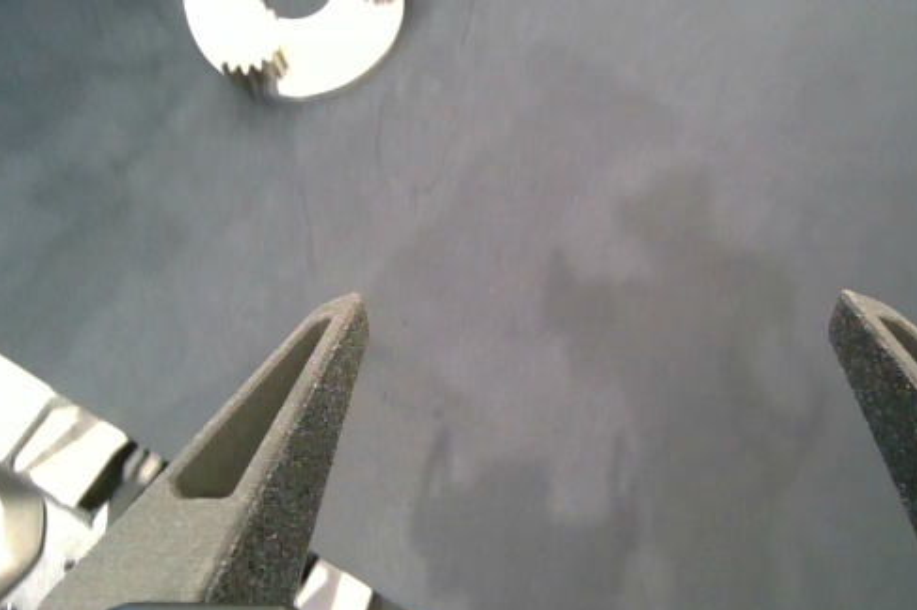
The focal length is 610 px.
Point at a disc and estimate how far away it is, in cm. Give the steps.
Position in the image: (339, 46)
Edges: (200, 49), (388, 49)
Span in the image = 388 - 200 = 188 px
Actual span ≈ 11.7 cm
Depth = focal length · actual span / span in the image = 610 · 11.7 / 188 = 38.0 cm
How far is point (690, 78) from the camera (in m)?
0.405
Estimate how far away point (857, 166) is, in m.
0.401
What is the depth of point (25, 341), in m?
0.356
